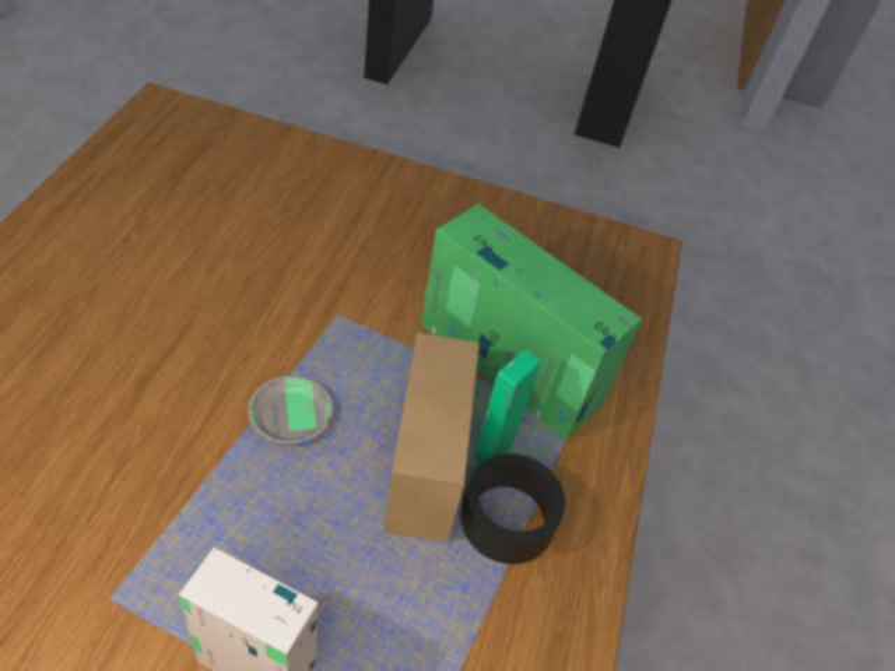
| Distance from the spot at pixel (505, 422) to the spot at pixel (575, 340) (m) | 0.108 |
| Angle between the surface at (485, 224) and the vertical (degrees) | 90 |
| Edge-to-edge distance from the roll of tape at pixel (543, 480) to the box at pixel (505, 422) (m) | 0.011 |
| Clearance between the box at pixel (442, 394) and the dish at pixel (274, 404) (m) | 0.075 |
